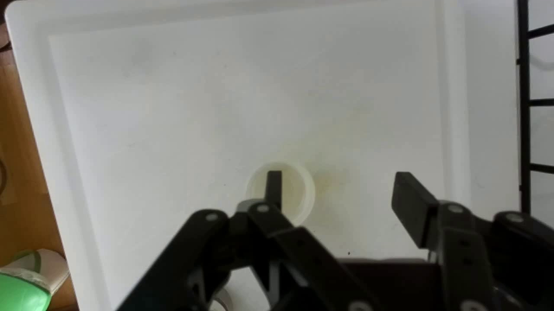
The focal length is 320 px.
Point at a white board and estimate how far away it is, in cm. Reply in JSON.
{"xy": [183, 92], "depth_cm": 20.3}
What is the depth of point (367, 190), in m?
0.226
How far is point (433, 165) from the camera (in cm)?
22.9
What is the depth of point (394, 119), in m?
0.221
